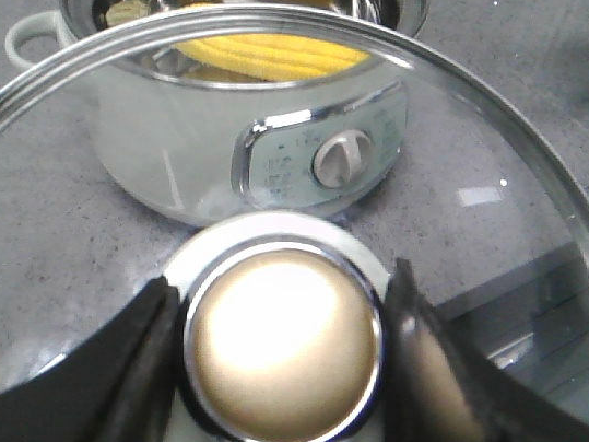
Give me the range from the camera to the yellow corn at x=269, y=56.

approx. 0.367 metres

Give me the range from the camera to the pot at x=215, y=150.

approx. 0.307 metres

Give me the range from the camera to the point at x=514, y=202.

approx. 0.424 metres

